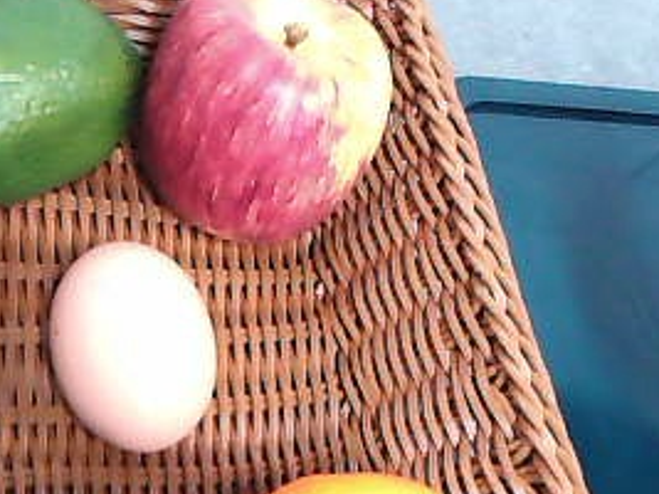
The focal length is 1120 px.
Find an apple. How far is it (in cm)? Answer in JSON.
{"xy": [270, 87], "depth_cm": 30.2}
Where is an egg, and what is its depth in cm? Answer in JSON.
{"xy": [132, 342], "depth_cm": 29.0}
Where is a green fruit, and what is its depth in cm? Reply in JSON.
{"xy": [1, 100], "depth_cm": 29.4}
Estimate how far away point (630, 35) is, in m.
0.50
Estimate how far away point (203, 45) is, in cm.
30.6
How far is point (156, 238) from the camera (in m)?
0.35
